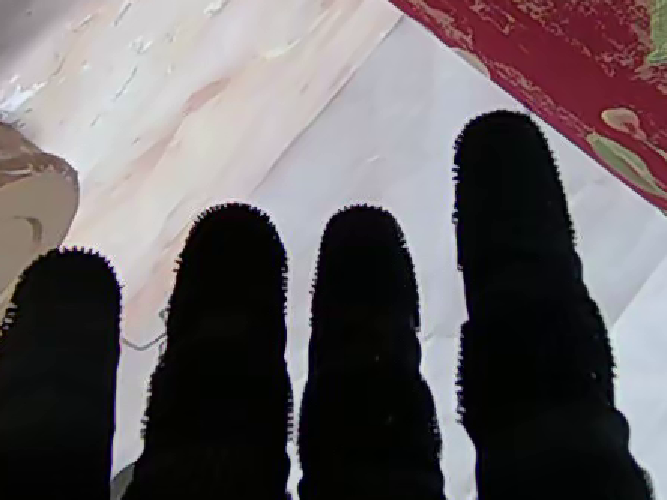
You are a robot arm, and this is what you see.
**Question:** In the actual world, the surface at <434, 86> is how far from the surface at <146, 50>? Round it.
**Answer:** 37 cm

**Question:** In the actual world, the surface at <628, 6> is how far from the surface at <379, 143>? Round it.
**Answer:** 34 cm

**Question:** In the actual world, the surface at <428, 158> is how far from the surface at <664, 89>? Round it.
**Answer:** 32 cm

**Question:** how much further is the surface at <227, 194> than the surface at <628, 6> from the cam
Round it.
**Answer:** 25 cm

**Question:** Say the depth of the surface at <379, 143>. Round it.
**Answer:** 58 cm

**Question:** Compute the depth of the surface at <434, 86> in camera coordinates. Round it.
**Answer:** 59 cm

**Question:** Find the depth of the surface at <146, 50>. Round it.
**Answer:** 25 cm

